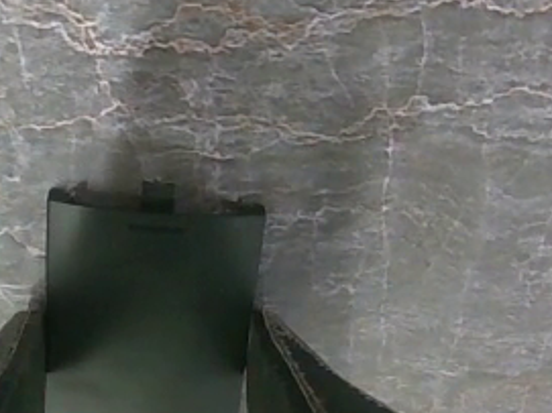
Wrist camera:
1. What's the depth to point <320, 182>?
14.3 centimeters
2. Along the viewing direction, how far away is point <263, 253>?
14.5 centimeters
3. Point <263, 253> and point <514, 241>: distance?
4.6 centimeters
4. Quick one: depth of point <436, 106>?
14.1 centimeters
5. Estimate the distance from the camera to point <68, 131>.
13.4 centimeters
6. Can you tell how far point <514, 241> is from the camera?
15.2 centimeters
